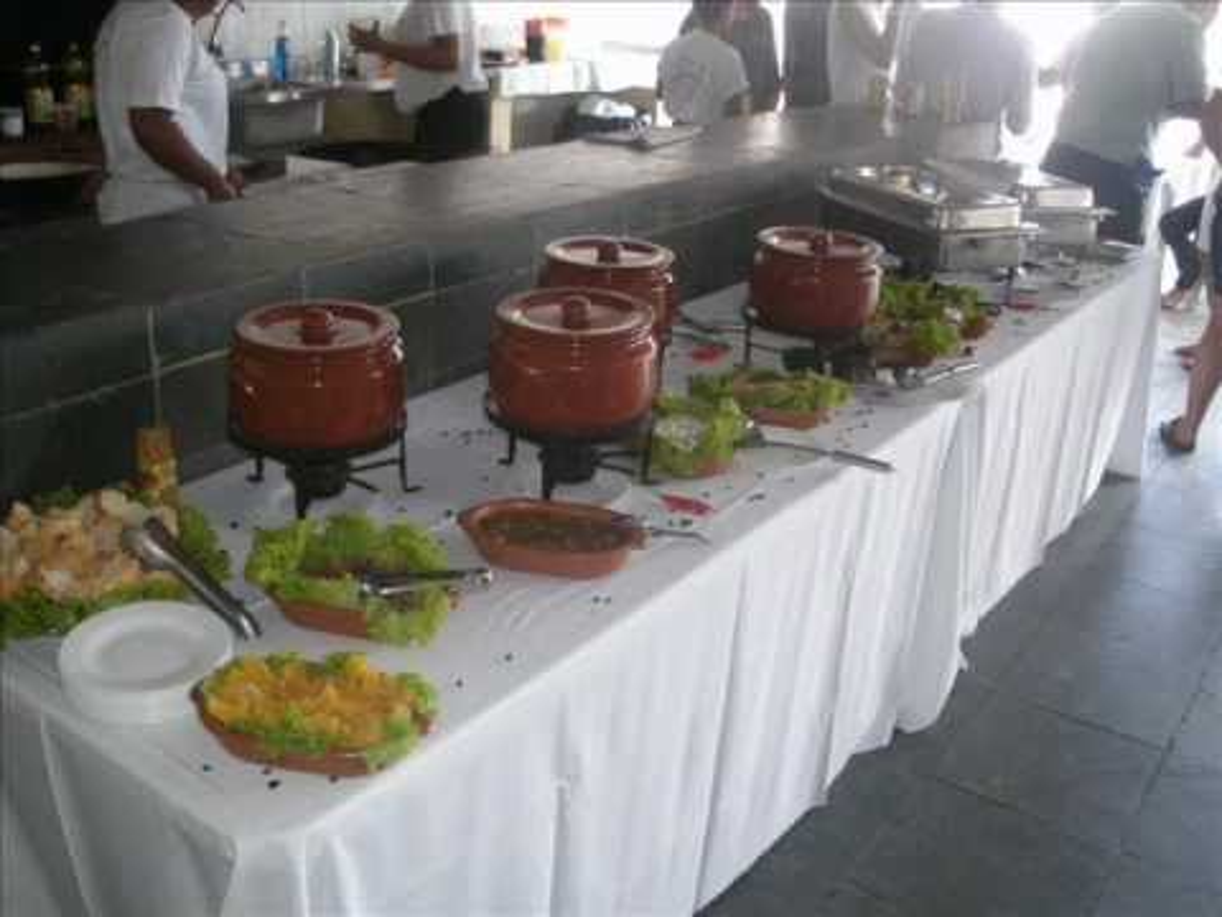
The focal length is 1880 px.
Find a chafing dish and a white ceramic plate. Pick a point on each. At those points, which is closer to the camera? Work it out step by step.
Chafing dish: pixel (927, 217), depth: about 386.8 cm
White ceramic plate: pixel (141, 661), depth: about 227.8 cm
Compare the depths: 227.8 < 386.8
Closer to the camera: white ceramic plate
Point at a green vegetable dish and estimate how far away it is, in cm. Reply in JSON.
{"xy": [342, 564], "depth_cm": 245.0}
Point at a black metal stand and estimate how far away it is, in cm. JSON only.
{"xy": [327, 467], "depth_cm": 258.0}
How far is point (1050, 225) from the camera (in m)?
4.281
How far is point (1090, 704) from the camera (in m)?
3.803
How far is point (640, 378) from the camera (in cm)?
267.5
